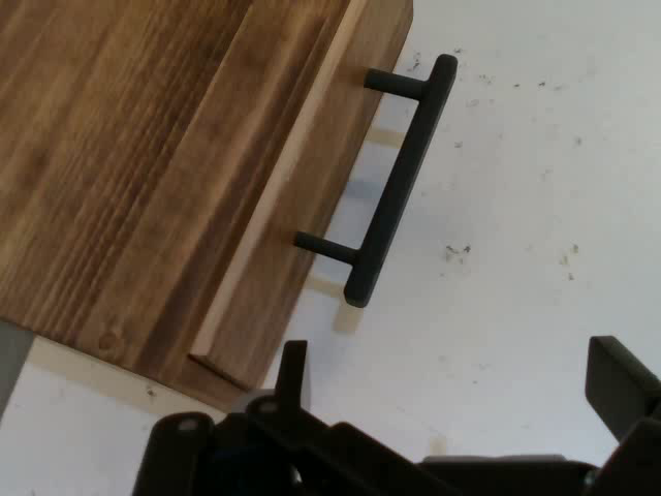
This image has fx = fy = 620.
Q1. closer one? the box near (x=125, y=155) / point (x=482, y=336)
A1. The box near (x=125, y=155).

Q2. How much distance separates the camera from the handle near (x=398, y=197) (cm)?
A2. Estimated at 38.8 cm.

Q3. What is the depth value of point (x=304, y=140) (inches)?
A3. It's roughly 13.8 in from the lens.

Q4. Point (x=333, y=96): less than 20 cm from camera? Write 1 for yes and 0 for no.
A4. 0

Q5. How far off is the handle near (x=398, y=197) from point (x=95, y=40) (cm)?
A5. Best guess: 20.5 cm.

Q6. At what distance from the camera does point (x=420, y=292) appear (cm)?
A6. Its depth is about 43.1 cm.

